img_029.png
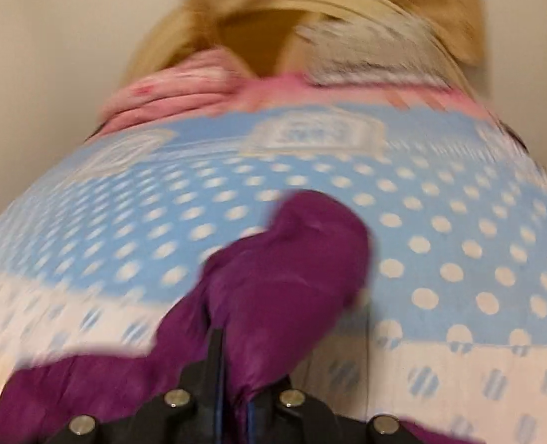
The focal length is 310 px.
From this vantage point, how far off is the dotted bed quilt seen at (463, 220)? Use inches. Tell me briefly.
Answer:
That's 13.9 inches.
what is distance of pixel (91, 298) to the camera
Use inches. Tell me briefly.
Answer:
I'd estimate 12.6 inches.
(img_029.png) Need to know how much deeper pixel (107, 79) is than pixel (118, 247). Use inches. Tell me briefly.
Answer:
Pixel (107, 79) sits 44.6 inches further back.
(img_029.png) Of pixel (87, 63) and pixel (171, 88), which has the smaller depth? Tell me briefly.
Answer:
It's pixel (171, 88).
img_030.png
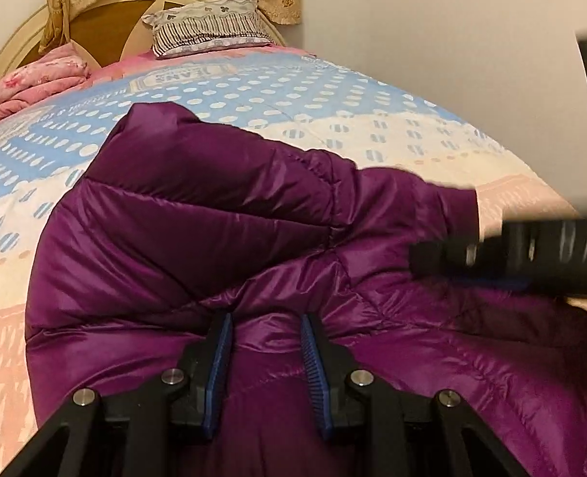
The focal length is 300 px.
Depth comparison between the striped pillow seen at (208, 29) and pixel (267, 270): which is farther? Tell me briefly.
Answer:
The striped pillow seen at (208, 29) is the farther one.
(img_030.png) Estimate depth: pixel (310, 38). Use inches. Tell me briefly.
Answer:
It's 61.7 inches away.
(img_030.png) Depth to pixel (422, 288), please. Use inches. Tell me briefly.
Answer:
The camera is 5.5 inches from pixel (422, 288).
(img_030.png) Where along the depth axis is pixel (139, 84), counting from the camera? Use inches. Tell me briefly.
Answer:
Looks like 26.8 inches.
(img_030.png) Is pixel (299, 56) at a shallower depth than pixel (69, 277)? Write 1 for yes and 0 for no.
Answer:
0
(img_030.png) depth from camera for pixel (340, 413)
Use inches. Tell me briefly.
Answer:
It's 2.5 inches away.
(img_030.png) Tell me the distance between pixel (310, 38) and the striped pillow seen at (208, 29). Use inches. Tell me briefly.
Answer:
About 29.1 inches apart.
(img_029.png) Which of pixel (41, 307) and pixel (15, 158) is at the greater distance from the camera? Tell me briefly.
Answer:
Pixel (15, 158) lies farther out.
